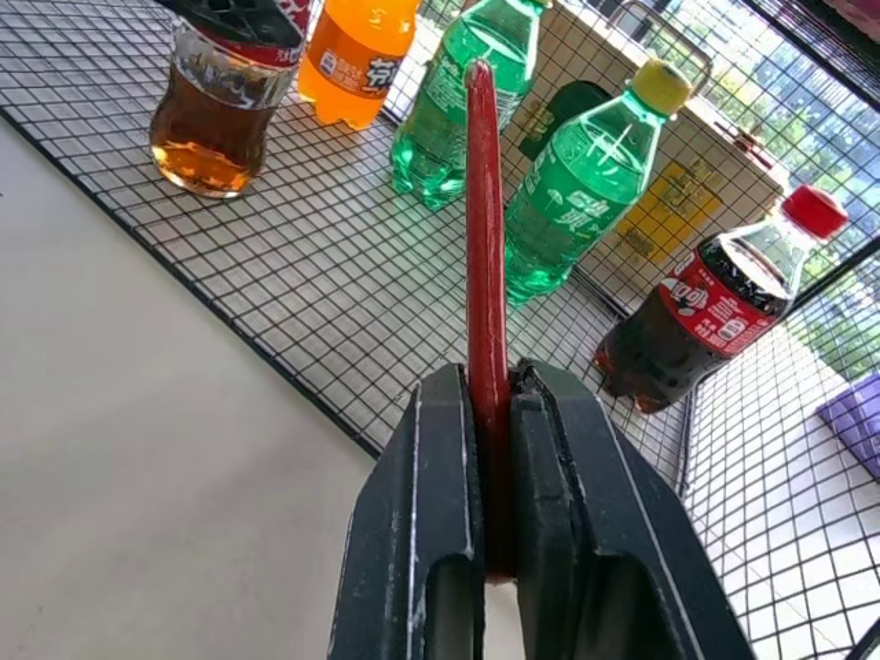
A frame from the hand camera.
- Edge to edge, how wide is the red cap in cm? Format: JSON
- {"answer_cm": 2.8}
- How far from the red bottle opener is the red cap in cm? Format: JSON
- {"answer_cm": 26.4}
- Between the red bottle opener and the red cap, which is nearer the lens? Format: JSON
- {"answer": "red bottle opener"}
